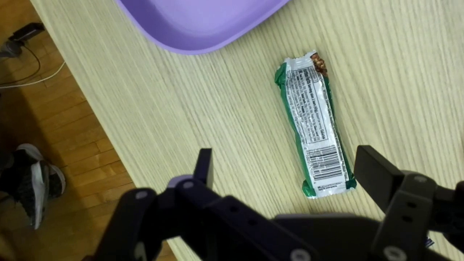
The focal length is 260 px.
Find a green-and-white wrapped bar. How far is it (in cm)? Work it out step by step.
Position in the image: (316, 126)
Edge pixels: (295, 58), (331, 194)
Size in the image = sqrt((331 - 295)**2 + (194 - 58)**2) = 141 px
True size ~ 13.1 cm
Depth = focal length * true size / size in the image = 260 * 13.1 / 141 = 24.2 cm
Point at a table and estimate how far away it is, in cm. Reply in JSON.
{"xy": [224, 116], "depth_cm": 26.7}
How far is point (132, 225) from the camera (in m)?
0.09
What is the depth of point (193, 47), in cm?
22.9
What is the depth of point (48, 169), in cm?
120.7
